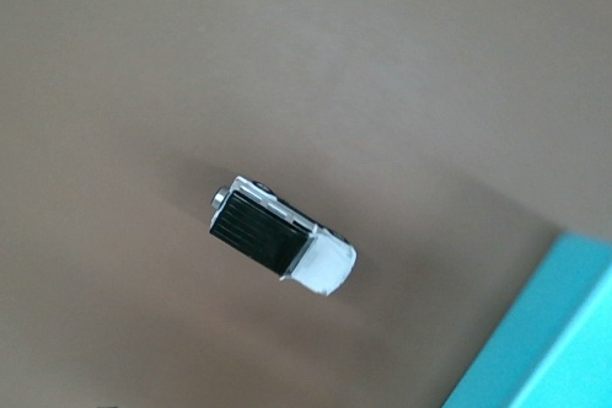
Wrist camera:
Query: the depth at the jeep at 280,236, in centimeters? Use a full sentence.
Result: The distance from the camera to the jeep at 280,236 is 37.5 centimeters.
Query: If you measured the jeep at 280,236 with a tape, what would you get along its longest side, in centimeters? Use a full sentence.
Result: The longest visible dimension of the jeep at 280,236 is 12.7 centimeters.
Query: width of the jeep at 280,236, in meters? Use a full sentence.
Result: Measured across, the jeep at 280,236 comes to 0.053 meters.
